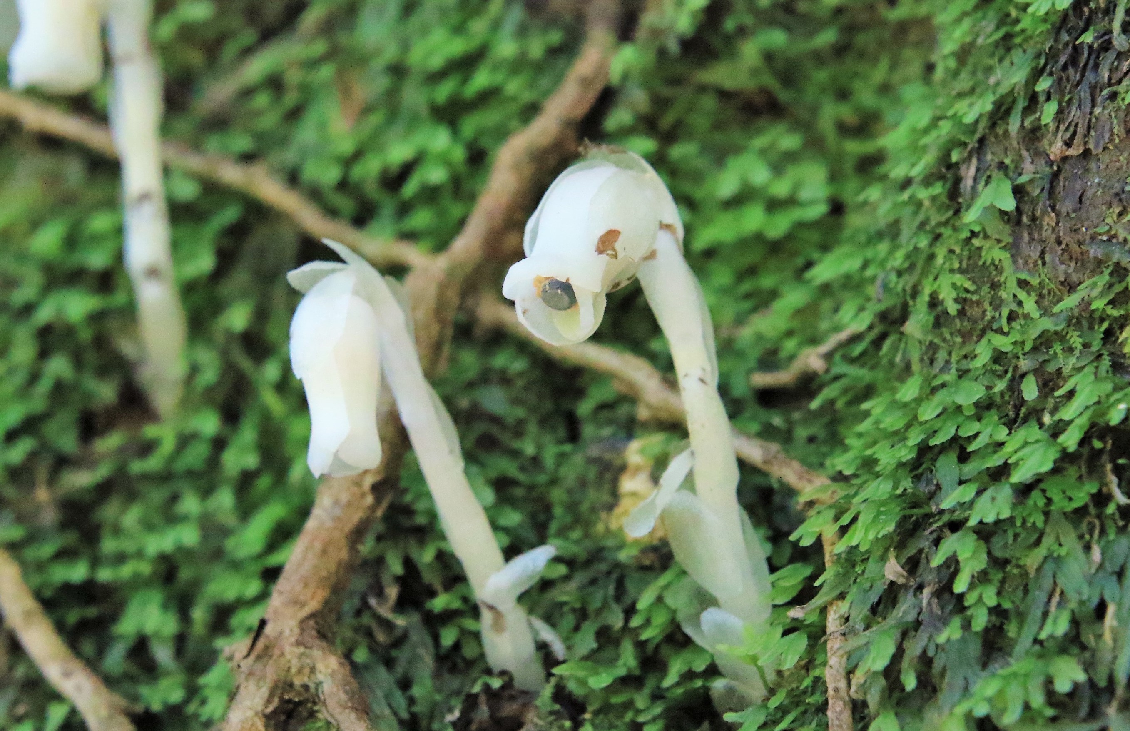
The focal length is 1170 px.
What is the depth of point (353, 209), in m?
0.168
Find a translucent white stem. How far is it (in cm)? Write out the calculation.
Pixel: (453, 493)
Edge pixels: (375, 283), (528, 689)
Size in the image = √((528 − 375)² + (689 − 283)²) = 434 px
Physical size ≈ 4.3 cm
Distance = focal length × physical size / size in the image = 1170 × 4.3 / 434 = 11.6 cm
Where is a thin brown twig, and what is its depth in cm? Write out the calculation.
Pixel: (652, 395)
Edge pixels: (479, 300), (828, 482)
Size in the image = √((828 − 479)² + (482 − 300)²) = 394 px
Physical size ≈ 4.6 cm
Distance = focal length × physical size / size in the image = 1170 × 4.6 / 394 = 13.7 cm
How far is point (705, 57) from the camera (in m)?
0.158
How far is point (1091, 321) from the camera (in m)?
0.102
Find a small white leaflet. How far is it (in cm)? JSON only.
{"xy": [659, 496], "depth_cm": 10.8}
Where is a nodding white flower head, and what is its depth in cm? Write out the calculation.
Pixel: (337, 366)
Edge pixels: (334, 246), (346, 475)
Size in the image = √((346 − 334)² + (475 − 246)²) = 229 px
Physical size ≈ 2.0 cm
Distance = focal length × physical size / size in the image = 1170 × 2.0 / 229 = 10.2 cm
